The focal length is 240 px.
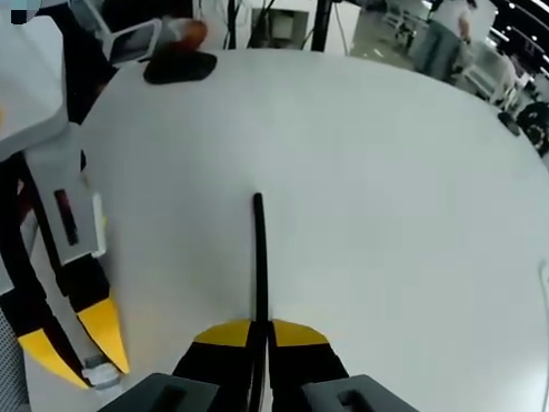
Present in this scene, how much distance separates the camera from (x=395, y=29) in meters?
2.764

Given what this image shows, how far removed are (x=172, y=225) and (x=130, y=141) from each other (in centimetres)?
10.8

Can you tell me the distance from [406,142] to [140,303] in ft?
0.927

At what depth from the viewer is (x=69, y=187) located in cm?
7.5

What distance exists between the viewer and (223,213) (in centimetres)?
15.5

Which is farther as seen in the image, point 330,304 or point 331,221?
point 331,221

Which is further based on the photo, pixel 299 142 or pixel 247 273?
pixel 299 142

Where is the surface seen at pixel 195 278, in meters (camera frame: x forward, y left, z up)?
(0.129, 0.046, -0.043)

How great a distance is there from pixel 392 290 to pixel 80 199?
0.186 metres

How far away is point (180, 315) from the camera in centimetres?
11.5

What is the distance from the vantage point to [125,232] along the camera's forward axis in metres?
0.138

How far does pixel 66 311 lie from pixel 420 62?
3599 mm

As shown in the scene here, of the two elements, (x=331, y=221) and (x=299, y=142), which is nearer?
(x=331, y=221)

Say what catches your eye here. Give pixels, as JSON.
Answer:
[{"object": "cable", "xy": [258, 254]}]

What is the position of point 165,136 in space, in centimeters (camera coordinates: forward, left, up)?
(19.2, 9.9, 6.5)

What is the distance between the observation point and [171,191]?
0.160m

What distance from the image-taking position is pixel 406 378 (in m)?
0.103

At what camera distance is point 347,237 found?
0.155 metres
